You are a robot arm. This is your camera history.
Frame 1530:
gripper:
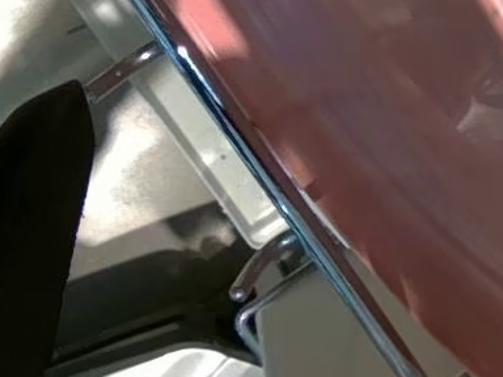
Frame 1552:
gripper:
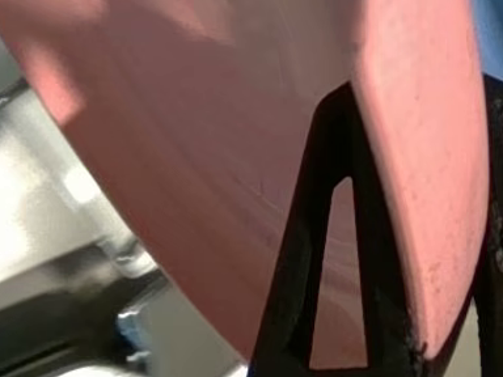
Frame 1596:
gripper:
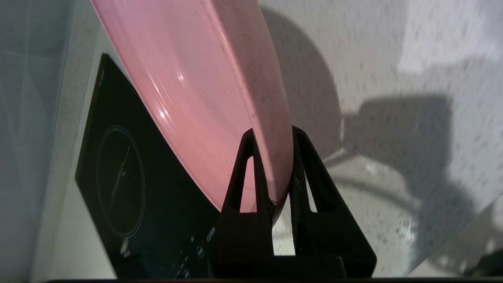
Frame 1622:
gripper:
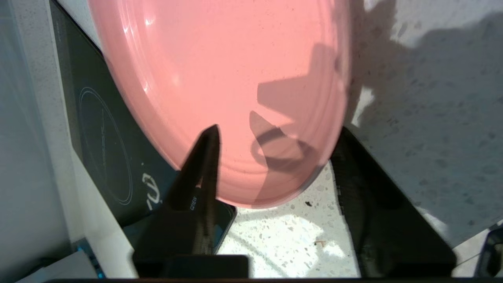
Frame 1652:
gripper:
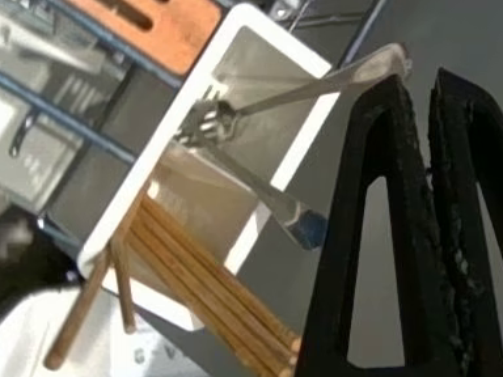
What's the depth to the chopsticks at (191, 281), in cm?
44.9

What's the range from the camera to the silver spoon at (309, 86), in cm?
44.9

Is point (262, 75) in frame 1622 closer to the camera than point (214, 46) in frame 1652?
Yes.

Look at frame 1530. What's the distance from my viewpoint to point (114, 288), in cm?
79.4

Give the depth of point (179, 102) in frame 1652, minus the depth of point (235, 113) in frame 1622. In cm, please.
25.5

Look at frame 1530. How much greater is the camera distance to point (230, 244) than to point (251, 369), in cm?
23.0

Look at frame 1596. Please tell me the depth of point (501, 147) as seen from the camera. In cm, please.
13.9

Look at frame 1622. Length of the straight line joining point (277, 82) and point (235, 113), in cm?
4.1

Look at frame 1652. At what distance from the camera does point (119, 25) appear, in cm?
41.9

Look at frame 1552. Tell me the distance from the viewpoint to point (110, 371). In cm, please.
62.4

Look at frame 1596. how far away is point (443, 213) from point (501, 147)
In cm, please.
4.8

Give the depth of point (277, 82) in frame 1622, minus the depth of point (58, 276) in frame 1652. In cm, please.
-64.8

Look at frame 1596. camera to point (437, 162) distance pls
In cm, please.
15.7

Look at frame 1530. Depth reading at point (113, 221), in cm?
79.7

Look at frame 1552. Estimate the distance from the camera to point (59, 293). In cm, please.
84.4

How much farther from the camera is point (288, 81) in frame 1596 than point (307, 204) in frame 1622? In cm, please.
6.1

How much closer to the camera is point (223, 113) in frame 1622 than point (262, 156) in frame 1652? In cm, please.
29.1

